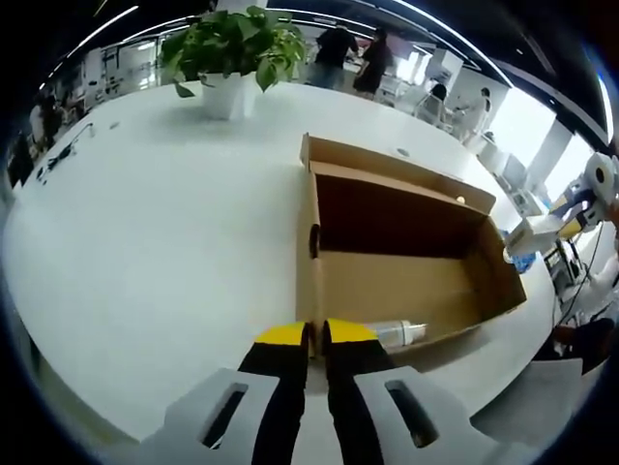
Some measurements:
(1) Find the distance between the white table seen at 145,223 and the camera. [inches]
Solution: I'd estimate 8.1 inches.
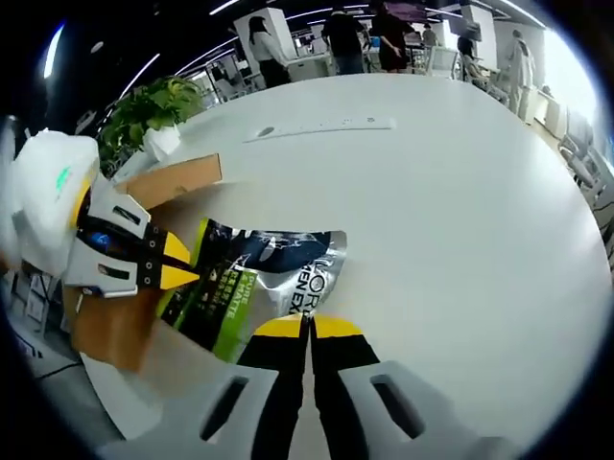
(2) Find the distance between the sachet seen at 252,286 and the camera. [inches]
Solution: I'd estimate 5.9 inches.
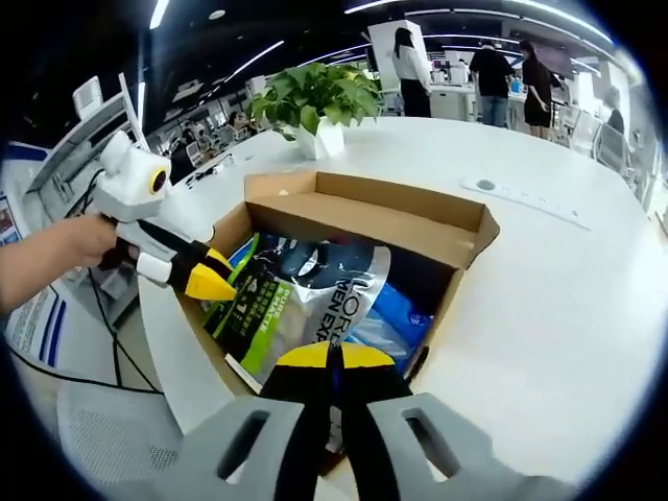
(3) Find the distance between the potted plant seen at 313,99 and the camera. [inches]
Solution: I'd estimate 18.4 inches.
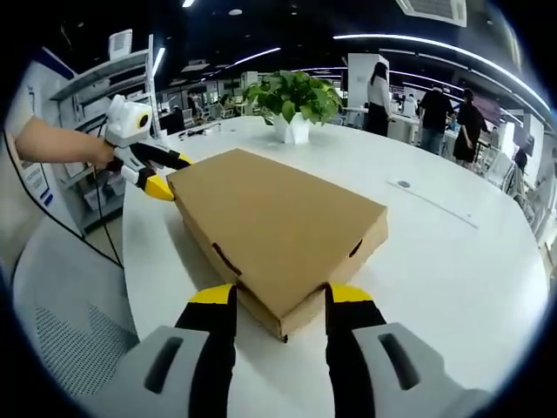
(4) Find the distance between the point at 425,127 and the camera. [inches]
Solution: I'd estimate 69.7 inches.
